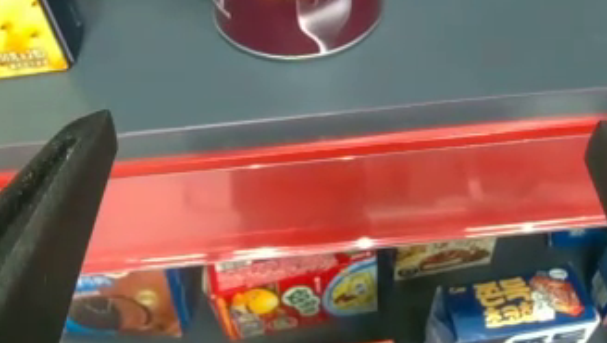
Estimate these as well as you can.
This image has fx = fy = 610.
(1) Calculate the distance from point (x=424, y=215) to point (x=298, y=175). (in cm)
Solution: 4.6 cm
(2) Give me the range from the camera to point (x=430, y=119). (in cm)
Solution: 19.8 cm
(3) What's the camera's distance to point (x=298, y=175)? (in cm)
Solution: 19.7 cm
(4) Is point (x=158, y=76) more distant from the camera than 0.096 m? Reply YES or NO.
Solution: YES
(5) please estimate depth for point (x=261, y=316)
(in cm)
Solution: 54.9 cm
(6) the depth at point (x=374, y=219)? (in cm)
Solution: 20.6 cm
